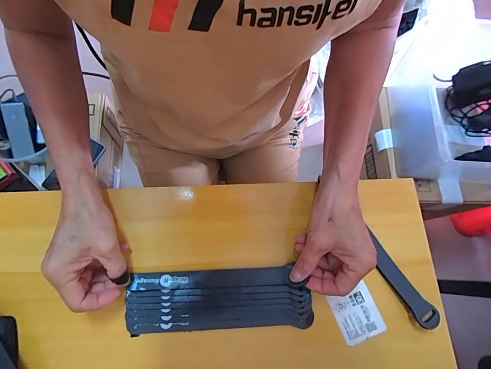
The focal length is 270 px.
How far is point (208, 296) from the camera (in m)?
0.29
